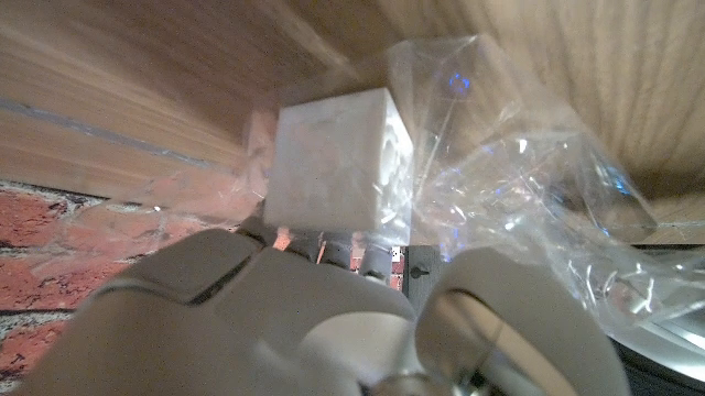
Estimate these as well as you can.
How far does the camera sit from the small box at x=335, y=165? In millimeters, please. Depth: 90 millimeters.
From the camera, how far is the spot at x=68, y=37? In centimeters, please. 8.7 centimeters.
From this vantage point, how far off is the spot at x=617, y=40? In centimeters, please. That's 7.6 centimeters.
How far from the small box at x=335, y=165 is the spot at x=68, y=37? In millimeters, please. Close to 102 millimeters.
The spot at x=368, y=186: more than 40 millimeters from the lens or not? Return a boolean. true
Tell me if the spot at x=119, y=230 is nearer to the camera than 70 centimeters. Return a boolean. true
